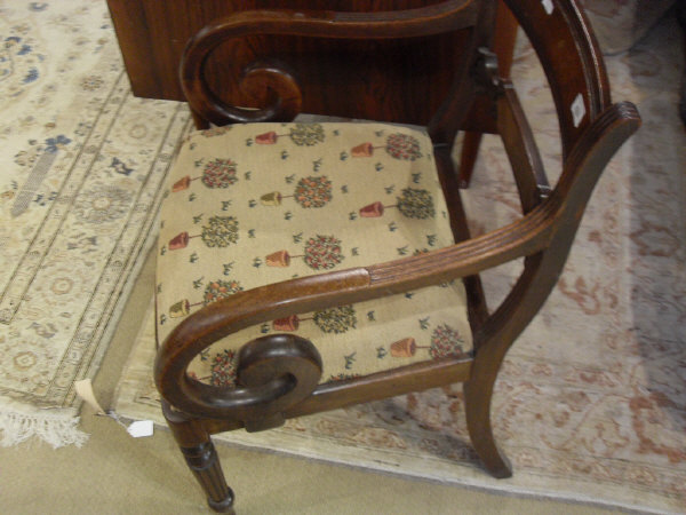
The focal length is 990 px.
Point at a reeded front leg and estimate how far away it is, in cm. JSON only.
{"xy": [200, 458], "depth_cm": 147.1}
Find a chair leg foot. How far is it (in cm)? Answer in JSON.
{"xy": [484, 428], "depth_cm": 159.3}
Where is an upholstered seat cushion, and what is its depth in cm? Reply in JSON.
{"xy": [305, 234], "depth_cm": 146.5}
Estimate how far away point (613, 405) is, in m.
1.803
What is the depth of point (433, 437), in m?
1.763
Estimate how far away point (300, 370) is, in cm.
131.5
